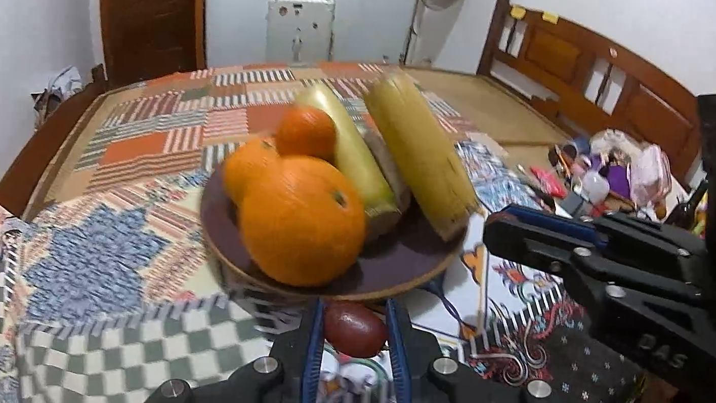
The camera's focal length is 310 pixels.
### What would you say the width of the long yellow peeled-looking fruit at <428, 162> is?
About 0.036 meters.

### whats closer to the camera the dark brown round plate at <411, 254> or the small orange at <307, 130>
The small orange.

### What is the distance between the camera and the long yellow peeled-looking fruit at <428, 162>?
About 0.178 meters.

